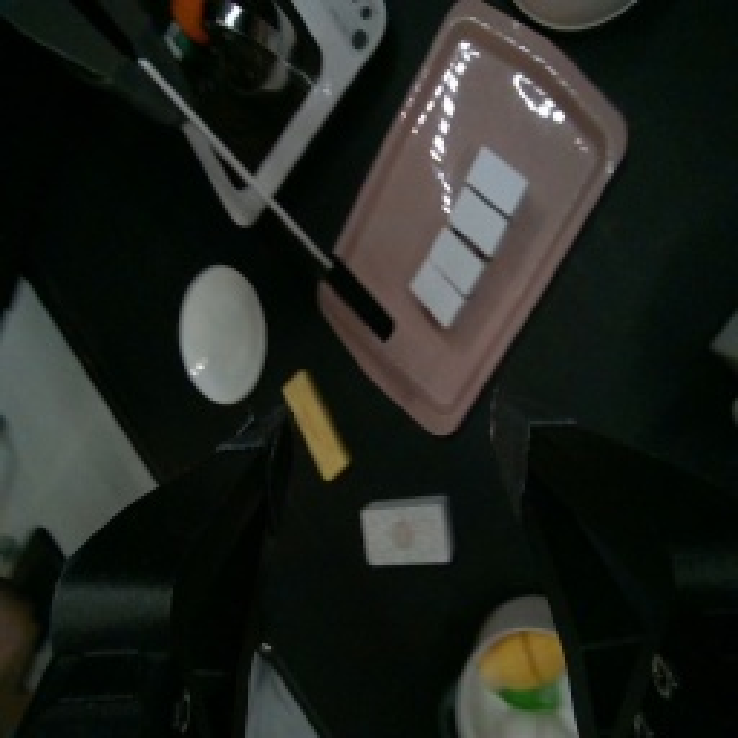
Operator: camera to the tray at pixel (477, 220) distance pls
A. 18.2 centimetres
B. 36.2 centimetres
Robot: B.
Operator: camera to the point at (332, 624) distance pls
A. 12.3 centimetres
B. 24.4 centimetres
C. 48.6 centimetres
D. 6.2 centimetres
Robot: C.
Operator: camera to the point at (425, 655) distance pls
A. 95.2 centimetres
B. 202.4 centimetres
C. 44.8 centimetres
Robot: C.
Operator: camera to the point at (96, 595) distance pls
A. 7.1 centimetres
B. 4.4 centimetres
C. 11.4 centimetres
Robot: A.
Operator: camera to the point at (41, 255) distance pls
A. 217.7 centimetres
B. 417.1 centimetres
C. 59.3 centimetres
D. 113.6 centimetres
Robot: C.
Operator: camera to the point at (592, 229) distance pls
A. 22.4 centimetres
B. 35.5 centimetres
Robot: B.
